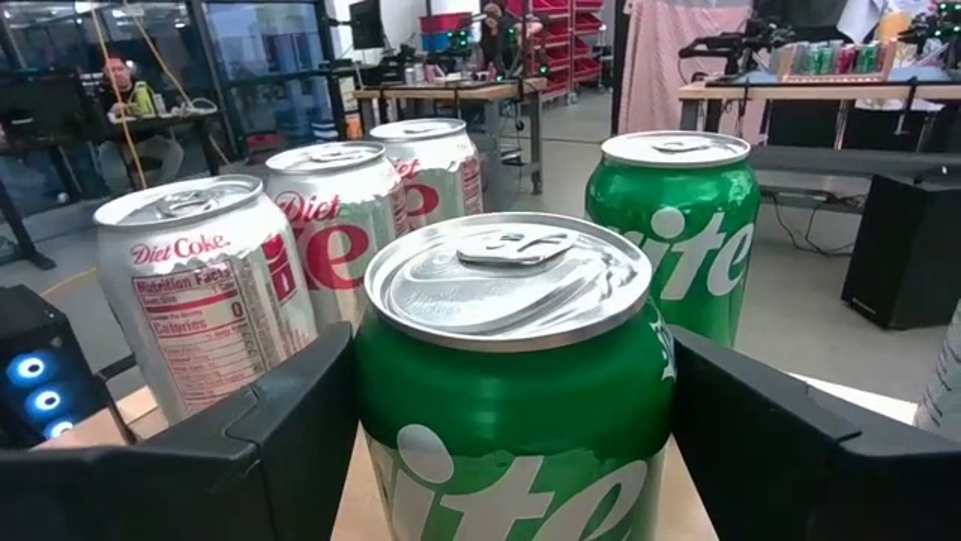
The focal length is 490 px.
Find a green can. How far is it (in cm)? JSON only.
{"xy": [511, 394], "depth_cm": 7.3}
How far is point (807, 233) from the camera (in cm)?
240.8
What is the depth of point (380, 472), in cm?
9.0
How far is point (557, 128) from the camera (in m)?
4.994
